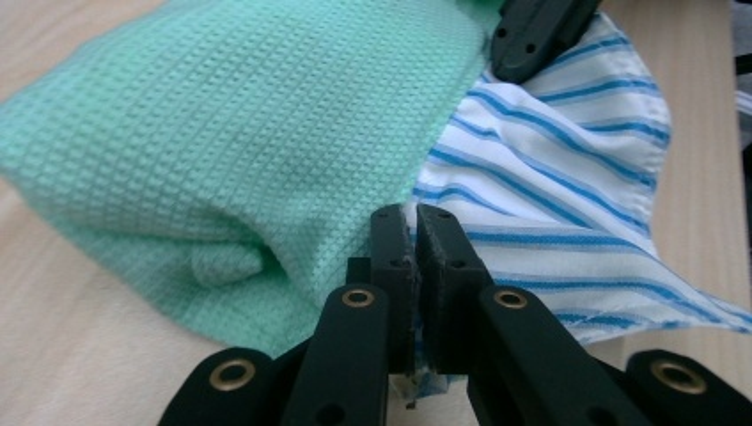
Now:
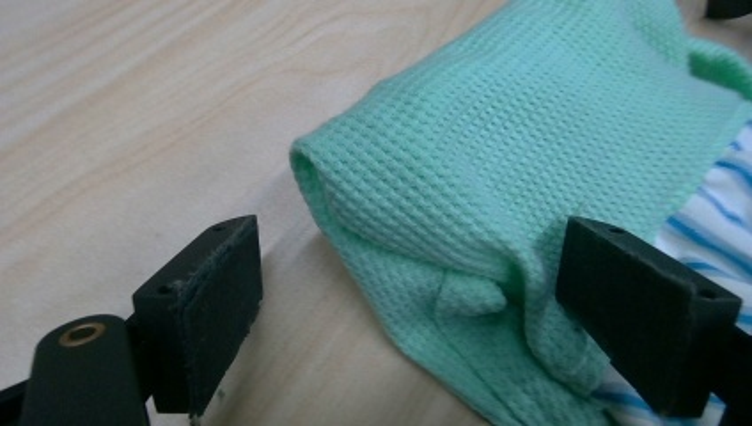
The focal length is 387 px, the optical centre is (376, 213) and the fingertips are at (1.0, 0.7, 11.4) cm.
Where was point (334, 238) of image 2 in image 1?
[59, 231]
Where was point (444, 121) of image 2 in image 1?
[140, 83]
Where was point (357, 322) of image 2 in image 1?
[124, 309]
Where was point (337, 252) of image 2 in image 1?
[70, 246]
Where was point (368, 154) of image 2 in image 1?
[45, 132]
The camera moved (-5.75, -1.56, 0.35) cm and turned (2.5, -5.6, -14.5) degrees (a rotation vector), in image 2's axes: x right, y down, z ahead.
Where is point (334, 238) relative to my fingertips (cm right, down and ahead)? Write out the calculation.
In image 1: (59, 231)
Lens distortion: small
Corrected for the turn = (59, 231) rotated by (-2.5, 5.6, 14.5) degrees = (121, 176)
Parallax in x = 121 - 334 = -213 px
Pixels from centre = 121 - 376 = -255 px
Depth = (focal length * move right - pixels from centre * move ahead) / parallax = (387 * (-5.75) - (-255) * 0.35) / (-213) = (-2225.25 - (-89.25)) / (-213) = -2136 / (-213) = 10.0 cm
Right of the camera = (x - centre x) * depth / focal length = (334 - 376) * 10.0 / 387 = -1.1 cm
Down from the camera = (y - centre y) * depth / focal length = (238 - 213) * 10.0 / 387 = 0.6 cm
From the fingertips = (right, down, depth) - fingertips = (-1.1, 0.6, 10.0) - (1.0, 0.7, 11.4) = (-2.1, -0.1, -1.4) cm
Between the fingers? maybe
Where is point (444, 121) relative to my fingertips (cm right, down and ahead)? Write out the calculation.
In image 1: (140, 83)
Lens distortion: small
Corrected for the turn = (140, 83) rotated by (-2.5, 5.6, 14.5) degrees = (227, 60)
Parallax in x = 227 - 444 = -217 px
Pixels from centre = 227 - 376 = -149 px
Depth = (focal length * move right - pixels from centre * move ahead) / parallax = (387 * (-5.75) - (-149) * 0.35) / (-217) = (-2225.25 - (-52.15)) / (-217) = -2173.1 / (-217) = 10.0 cm
Right of the camera = (x - centre x) * depth / focal length = (444 - 376) * 10.0 / 387 = 1.8 cm
Down from the camera = (y - centre y) * depth / focal length = (121 - 213) * 10.0 / 387 = -2.4 cm
From the fingertips = (right, down, depth) - fingertips = (1.8, -2.4, 10.0) - (1.0, 0.7, 11.4) = (0.8, -3.1, -1.4) cm
Between the fingers? no
